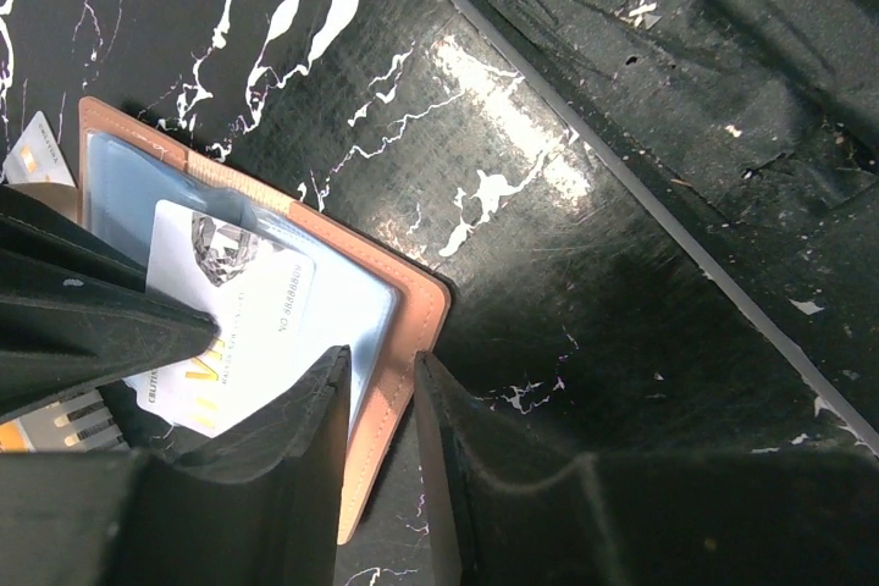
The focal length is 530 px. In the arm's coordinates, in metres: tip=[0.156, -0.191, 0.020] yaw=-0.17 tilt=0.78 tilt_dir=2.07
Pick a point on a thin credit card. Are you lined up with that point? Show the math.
Thin credit card: at (33, 165)
Going straight down, the gripper lands at: (387, 355)
Gap right in the image ~ -0.196 m
Gap up in the image ~ 0.049 m
Image right, in the arm's axes = (cos(yaw), sin(yaw)) = (cos(-0.17), sin(-0.17)) = (0.986, -0.169)
Image up, in the arm's axes = (-sin(yaw), cos(yaw)) = (0.169, 0.986)
Move = gap right * image right + gap up * image up = -0.196 * (0.986, -0.169) + 0.049 * (0.169, 0.986) = (-0.185, 0.081) m
New position = tip + move = (0.156, -0.191) + (-0.185, 0.081) = (-0.029, -0.110) m
Length of the move = sqrt((-0.185)**2 + 0.081**2) = 0.202 m
Lined up (within 0.02 m)? 0.202 >= 0.02, so no
